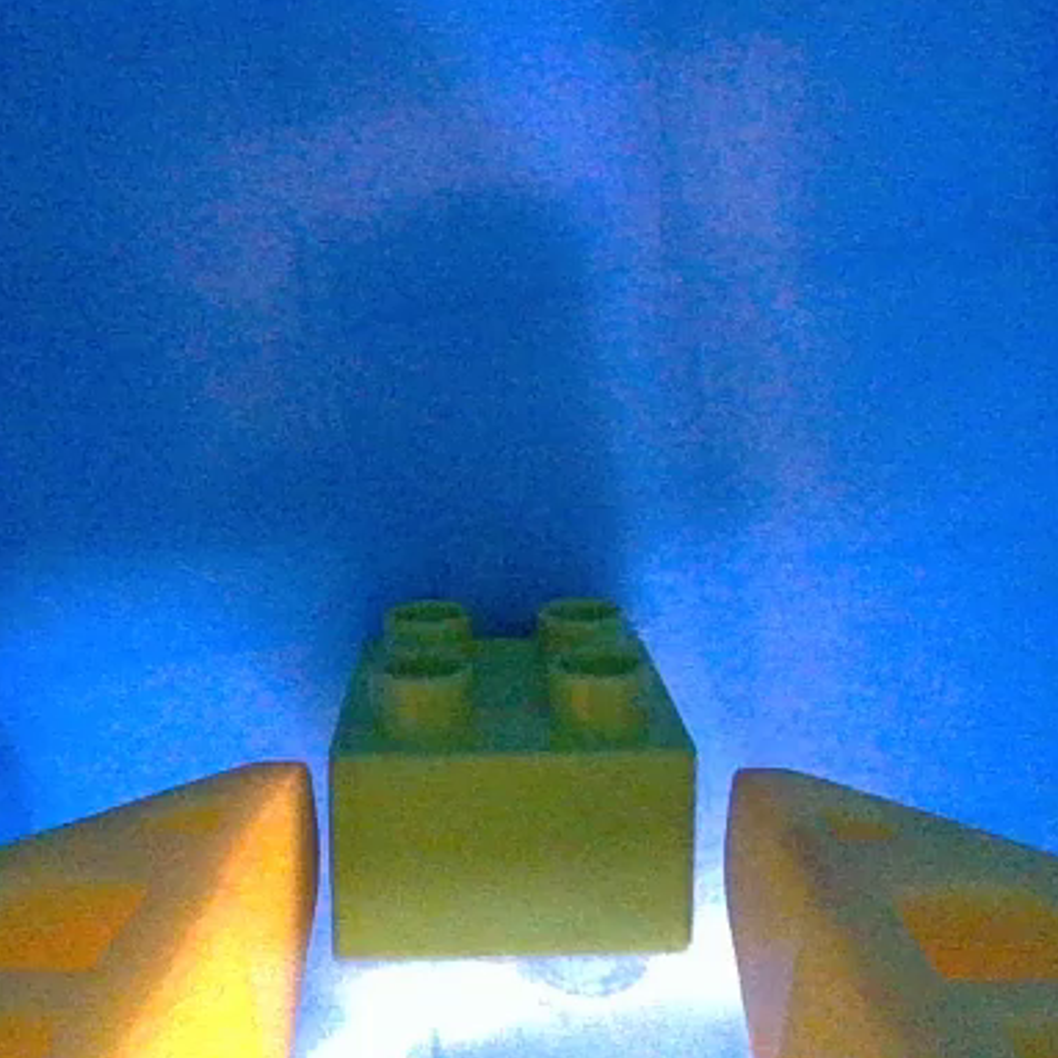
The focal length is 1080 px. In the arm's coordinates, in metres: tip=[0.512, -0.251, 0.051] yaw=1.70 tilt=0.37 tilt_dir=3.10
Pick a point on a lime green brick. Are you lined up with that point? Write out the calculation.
Lime green brick: at (506, 722)
Going straight down, the gripper lands at: (520, 824)
Offset right in the picture ≈ -0.001 m
Offset up in the picture ≈ 0.007 m
Picture right, in the arm's axes = (cos(yaw), sin(yaw)) = (cos(1.70), sin(1.70)) = (-0.129, 0.992)
Picture up, in the arm's axes = (-sin(yaw), cos(yaw)) = (-0.992, -0.129)
Move = offset right × picture right + offset up × picture up = -0.001 × (-0.129, 0.992) + 0.007 × (-0.992, -0.129) = (-0.007, -0.002) m
Target = tip + move = (0.512, -0.251) + (-0.007, -0.002) = (0.505, -0.253) m
Distance to move = √((-0.007)² + (-0.002)²) = 0.007 m
Lined up (within 0.02 m)? 0.007 < 0.02, so yes
